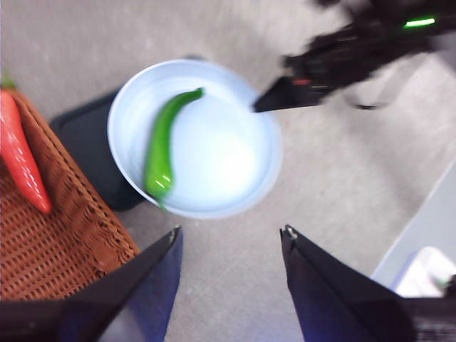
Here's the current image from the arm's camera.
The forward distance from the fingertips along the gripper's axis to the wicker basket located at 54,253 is 184 millimeters.
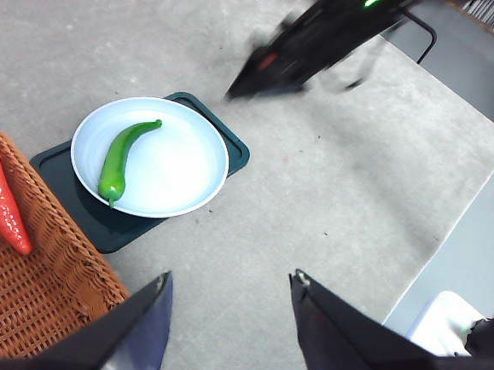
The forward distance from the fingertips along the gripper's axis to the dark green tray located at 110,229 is 302 millimeters.
